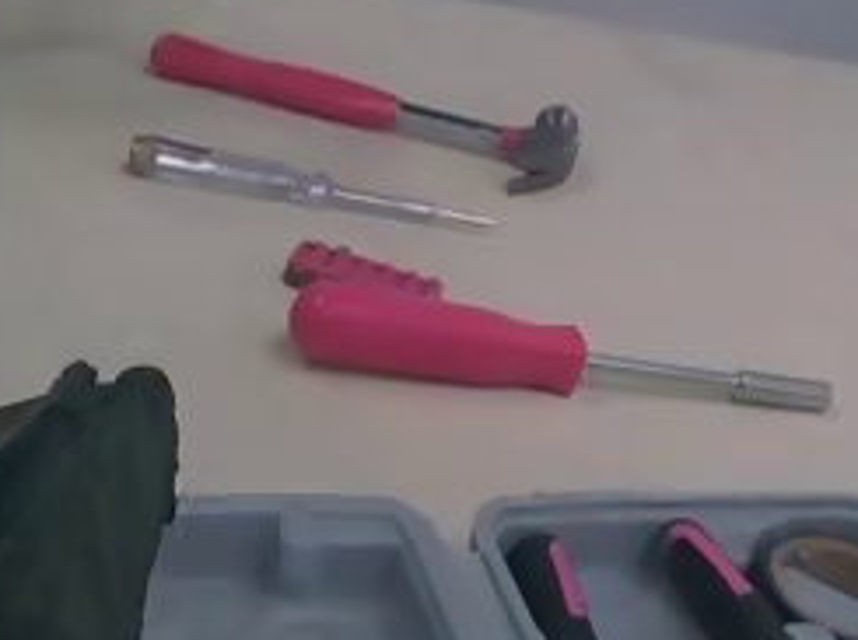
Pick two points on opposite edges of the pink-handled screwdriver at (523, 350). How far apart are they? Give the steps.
True size: about 16.9 cm
Edge pixels: (294, 318), (831, 395)
Size in pixels = sqrt((831 - 294)^2 + (395 - 318)^2) = 542 px
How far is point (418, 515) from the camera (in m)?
0.297
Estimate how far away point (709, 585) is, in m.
0.305
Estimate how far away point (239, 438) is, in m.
0.338
